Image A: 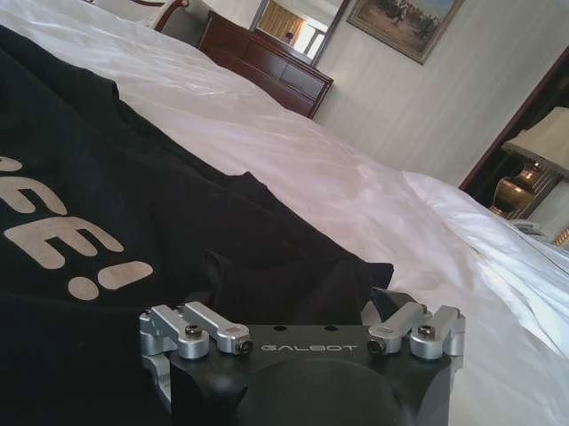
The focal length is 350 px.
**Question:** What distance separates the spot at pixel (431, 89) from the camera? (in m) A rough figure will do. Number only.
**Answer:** 3.12

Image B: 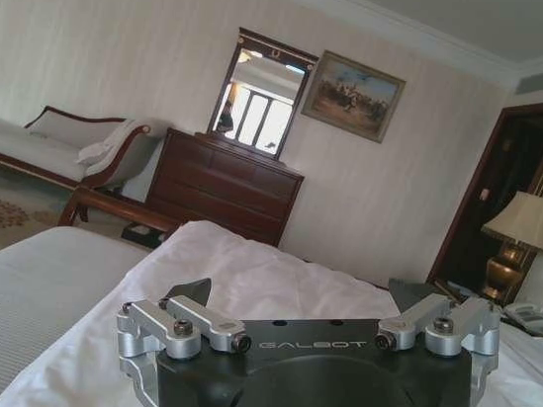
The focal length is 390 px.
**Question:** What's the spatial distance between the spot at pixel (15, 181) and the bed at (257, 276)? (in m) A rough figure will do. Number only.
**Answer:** 2.73

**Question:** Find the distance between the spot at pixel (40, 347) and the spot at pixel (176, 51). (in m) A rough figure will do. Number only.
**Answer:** 3.02

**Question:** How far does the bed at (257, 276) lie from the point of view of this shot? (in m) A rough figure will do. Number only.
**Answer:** 1.29

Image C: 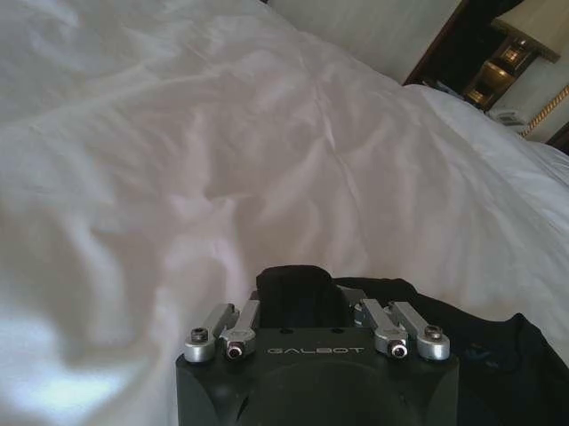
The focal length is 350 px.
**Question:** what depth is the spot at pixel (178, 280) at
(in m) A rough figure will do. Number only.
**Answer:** 0.23

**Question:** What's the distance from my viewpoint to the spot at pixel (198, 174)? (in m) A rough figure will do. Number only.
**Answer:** 0.32

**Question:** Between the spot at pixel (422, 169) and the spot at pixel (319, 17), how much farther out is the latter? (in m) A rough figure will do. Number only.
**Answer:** 2.28

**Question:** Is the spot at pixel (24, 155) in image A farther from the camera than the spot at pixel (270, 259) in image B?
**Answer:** no

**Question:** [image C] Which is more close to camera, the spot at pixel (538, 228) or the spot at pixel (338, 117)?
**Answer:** spot at pixel (338, 117)

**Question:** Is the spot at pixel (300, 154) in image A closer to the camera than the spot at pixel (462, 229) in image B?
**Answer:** yes

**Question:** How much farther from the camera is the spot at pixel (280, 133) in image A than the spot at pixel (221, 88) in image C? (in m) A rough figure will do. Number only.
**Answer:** 0.26

